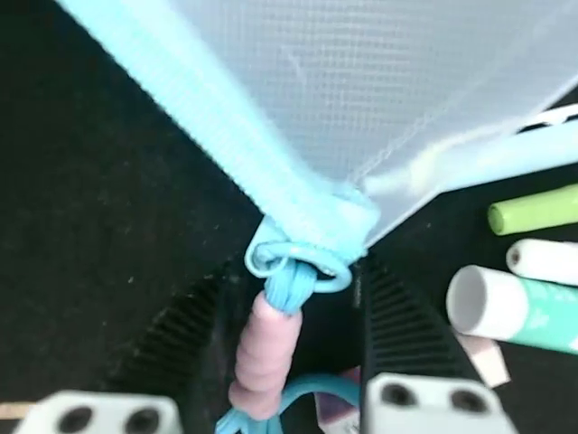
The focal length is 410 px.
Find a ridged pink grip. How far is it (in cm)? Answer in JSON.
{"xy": [269, 336], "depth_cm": 10.9}
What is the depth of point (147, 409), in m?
0.074
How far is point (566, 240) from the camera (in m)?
0.128
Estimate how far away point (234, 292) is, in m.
0.114
